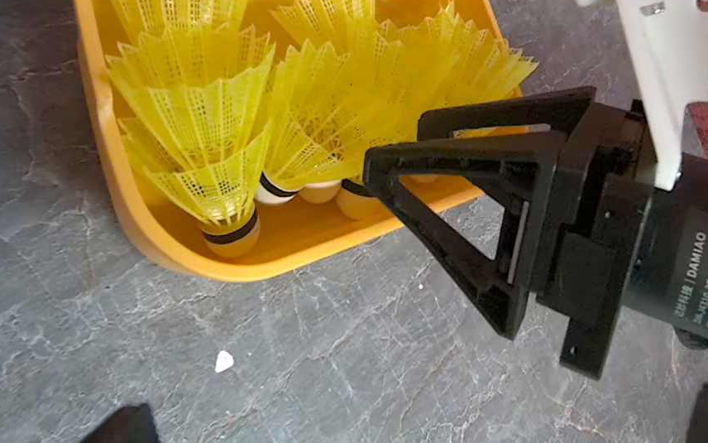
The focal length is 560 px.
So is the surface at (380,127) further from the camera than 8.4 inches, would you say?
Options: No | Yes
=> Yes
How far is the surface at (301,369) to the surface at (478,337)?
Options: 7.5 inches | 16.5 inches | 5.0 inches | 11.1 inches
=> 5.0 inches
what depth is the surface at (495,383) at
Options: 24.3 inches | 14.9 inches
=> 14.9 inches
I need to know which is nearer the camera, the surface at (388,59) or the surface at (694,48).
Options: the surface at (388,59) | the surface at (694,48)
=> the surface at (694,48)
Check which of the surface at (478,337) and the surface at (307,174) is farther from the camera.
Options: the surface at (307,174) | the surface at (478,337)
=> the surface at (478,337)
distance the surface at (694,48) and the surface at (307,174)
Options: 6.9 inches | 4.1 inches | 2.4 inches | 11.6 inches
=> 6.9 inches
